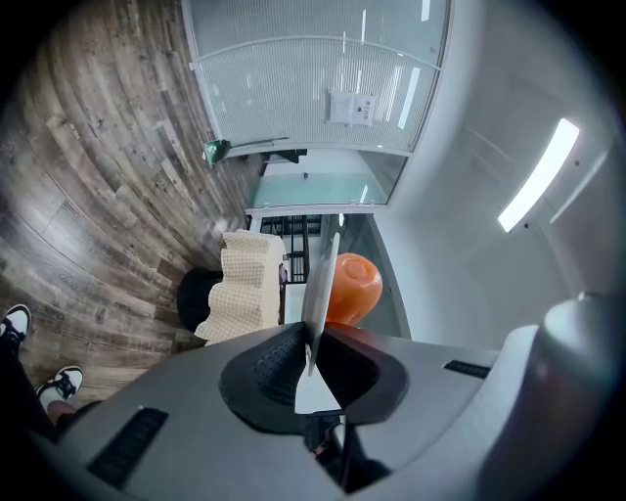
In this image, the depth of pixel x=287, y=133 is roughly 1.233m.
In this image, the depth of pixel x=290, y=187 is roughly 2.310m.
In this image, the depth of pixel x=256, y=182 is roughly 2.416m.
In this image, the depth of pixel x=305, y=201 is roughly 2.123m.
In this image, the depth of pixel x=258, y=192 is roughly 2.255m.
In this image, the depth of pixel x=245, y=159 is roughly 1.963m.
